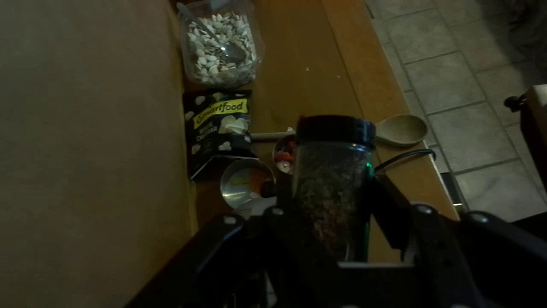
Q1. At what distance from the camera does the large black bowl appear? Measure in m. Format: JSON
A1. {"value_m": null}

Q2. Order the spot at pixel <108, 90> and the spot at pixel <442, 234> by distance to the camera: which is closest? Format: JSON
A2. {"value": "spot at pixel <442, 234>"}

Q3. Tell me by how much the spot at pixel <236, 18> is farther from the camera than the jar at <331, 180>. Measure in m. Format: JSON
A3. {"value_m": 0.464}

Q4. In this picture, how far from the camera is the spot at pixel <211, 108>? Measure in m. Format: JSON
A4. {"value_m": 0.537}

